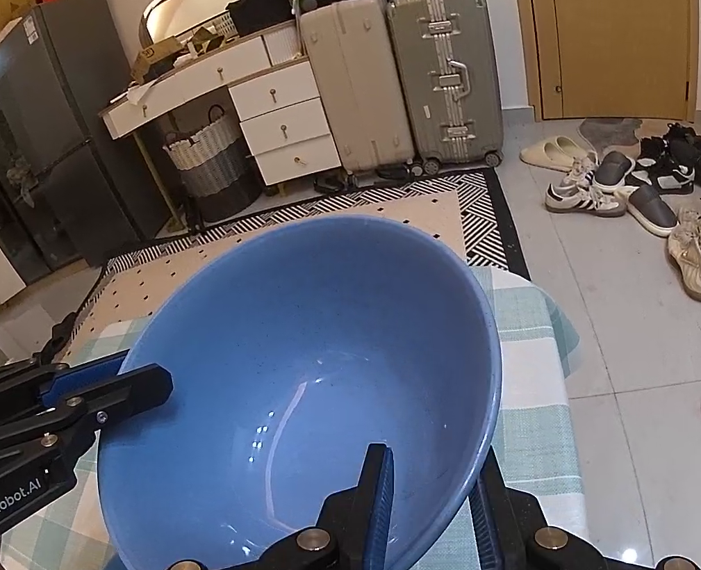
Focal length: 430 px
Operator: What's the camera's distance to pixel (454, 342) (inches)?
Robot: about 6.0 inches
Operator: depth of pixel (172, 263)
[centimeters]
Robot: about 198.8 centimeters
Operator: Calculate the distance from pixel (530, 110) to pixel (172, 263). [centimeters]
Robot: about 202.8 centimeters
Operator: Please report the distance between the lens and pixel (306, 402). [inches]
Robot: about 8.1 inches
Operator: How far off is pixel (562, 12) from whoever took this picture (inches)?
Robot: about 65.9 inches
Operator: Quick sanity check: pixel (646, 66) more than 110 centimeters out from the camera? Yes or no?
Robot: yes
